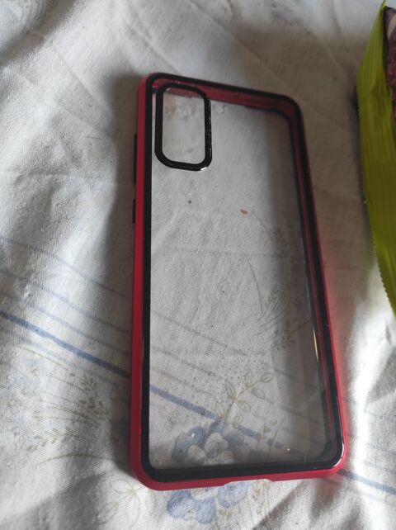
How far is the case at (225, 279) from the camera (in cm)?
15.1
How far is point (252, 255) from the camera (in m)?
0.145
